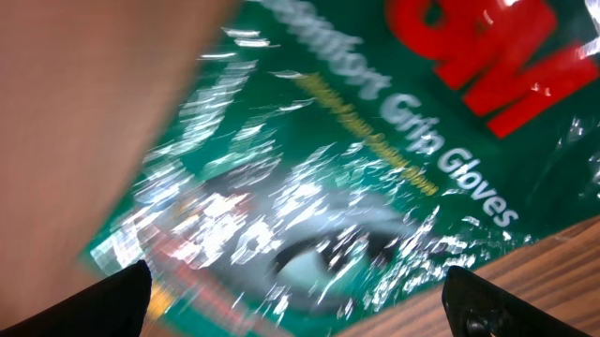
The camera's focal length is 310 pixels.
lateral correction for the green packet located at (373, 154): right
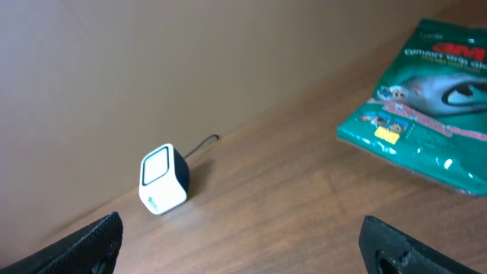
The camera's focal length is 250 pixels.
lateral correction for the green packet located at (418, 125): right
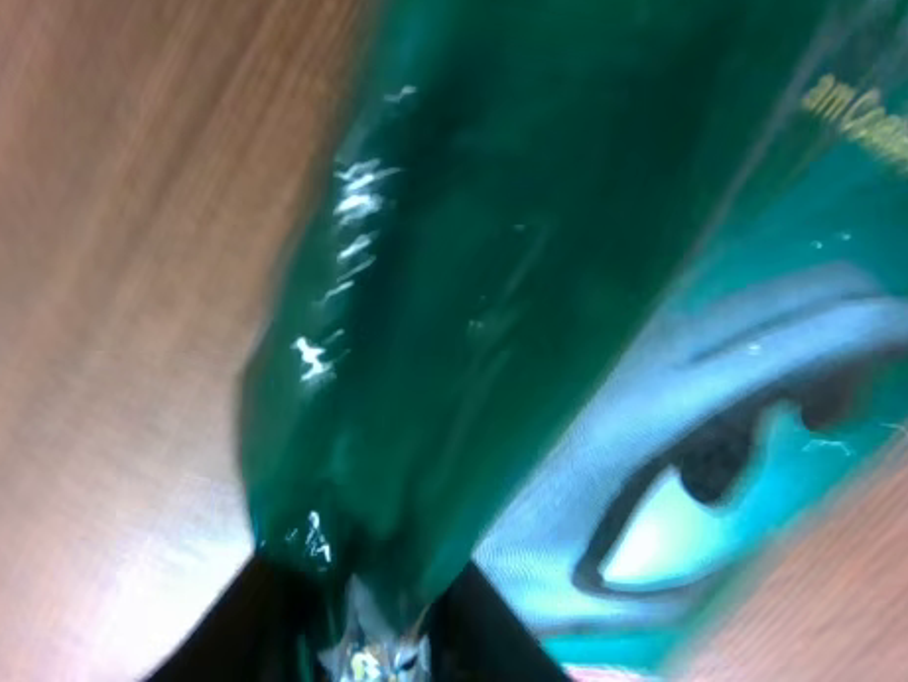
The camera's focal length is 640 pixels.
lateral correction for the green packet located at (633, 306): right
